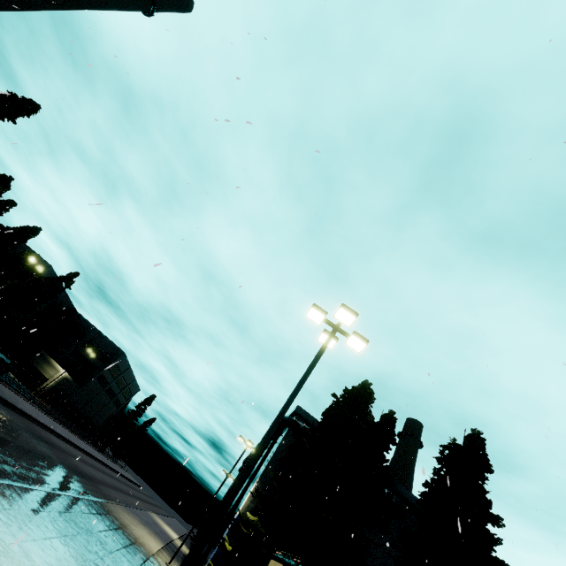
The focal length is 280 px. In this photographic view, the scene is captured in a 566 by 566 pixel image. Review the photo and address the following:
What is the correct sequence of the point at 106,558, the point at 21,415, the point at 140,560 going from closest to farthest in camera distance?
the point at 106,558
the point at 140,560
the point at 21,415

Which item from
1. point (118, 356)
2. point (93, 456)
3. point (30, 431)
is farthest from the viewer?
point (118, 356)

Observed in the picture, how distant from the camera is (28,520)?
8.89 meters

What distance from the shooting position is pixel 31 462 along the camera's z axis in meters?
15.7

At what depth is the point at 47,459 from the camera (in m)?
19.2

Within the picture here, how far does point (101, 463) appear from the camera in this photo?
44812mm

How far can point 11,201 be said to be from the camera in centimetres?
5288

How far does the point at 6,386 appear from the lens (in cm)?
3028

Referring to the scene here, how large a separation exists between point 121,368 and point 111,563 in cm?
6321

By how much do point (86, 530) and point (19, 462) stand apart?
518cm

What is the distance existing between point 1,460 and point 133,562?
8.07m

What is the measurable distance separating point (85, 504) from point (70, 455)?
55.2 ft

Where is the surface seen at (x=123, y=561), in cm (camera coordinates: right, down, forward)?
(-733, 1277, 1299)

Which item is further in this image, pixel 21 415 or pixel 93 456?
pixel 93 456

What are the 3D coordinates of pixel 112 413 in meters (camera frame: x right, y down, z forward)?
(-45.53, 34.89, 75.69)

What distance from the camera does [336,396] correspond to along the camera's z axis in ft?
66.6

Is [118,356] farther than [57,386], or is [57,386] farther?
[118,356]

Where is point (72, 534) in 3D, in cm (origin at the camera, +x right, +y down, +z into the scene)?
(-802, 961, 1081)

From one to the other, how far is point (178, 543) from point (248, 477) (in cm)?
1156

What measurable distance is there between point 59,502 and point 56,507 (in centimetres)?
106

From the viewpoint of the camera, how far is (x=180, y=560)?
1109 inches

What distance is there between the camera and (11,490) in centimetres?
973

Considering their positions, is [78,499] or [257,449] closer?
[257,449]
